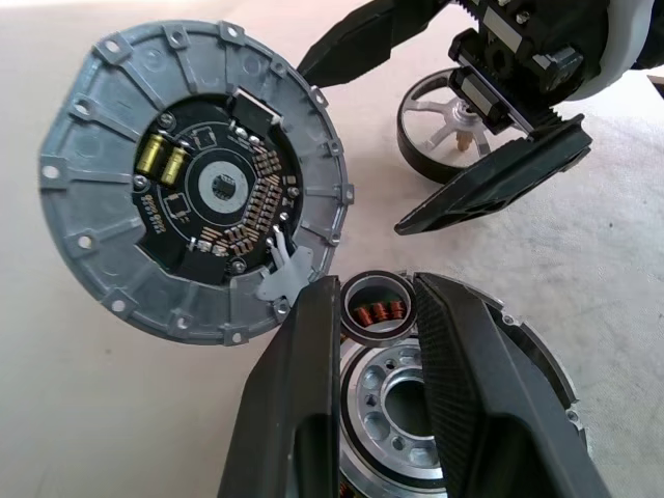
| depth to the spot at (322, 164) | 13.7 cm |
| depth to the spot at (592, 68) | 15.1 cm |
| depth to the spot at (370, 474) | 11.9 cm |
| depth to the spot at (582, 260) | 21.9 cm |
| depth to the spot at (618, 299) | 20.4 cm |
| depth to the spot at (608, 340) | 18.8 cm |
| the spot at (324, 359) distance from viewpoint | 6.6 cm |
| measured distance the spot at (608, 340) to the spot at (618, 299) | 2.9 cm |
